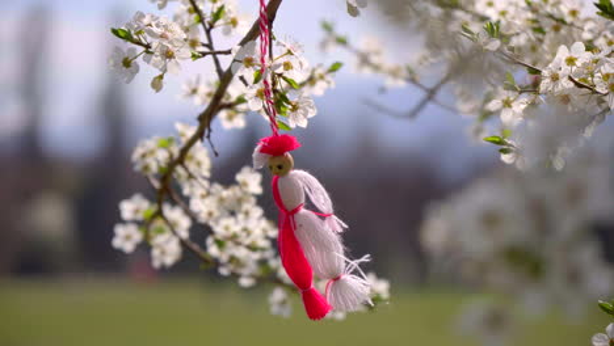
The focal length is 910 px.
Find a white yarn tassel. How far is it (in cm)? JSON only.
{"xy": [349, 287], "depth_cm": 46.1}
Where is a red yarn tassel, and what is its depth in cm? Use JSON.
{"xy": [298, 261], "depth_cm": 47.1}
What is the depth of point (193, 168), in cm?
57.2
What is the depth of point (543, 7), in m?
0.530
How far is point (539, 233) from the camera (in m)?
0.759
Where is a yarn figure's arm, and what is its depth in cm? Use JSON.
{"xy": [320, 199], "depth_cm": 47.9}
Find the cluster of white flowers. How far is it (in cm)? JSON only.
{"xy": [207, 210], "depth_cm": 56.9}
